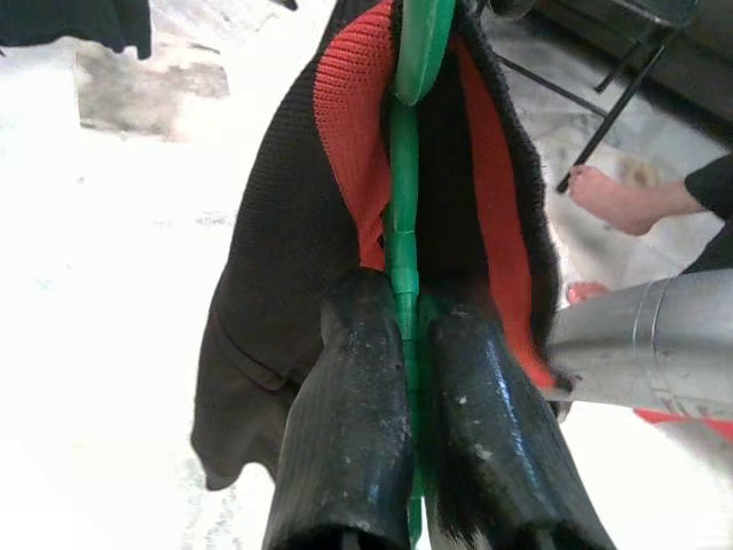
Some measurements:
1. How far from the camera would you say point (158,485) is? No need to be exact.
approx. 68 cm
2. How far away from the viewer does point (46,65) sit? No need to be exact.
approx. 96 cm
3. Point (139,36) is how far from the camera? No need to be exact.
approx. 85 cm
4. How far apart are point (10,143) and point (158,485) in real space, point to point? No need to be exact.
approx. 70 cm
